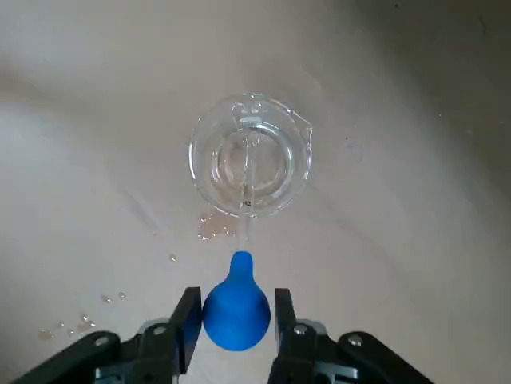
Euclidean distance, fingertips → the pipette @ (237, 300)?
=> 6 mm
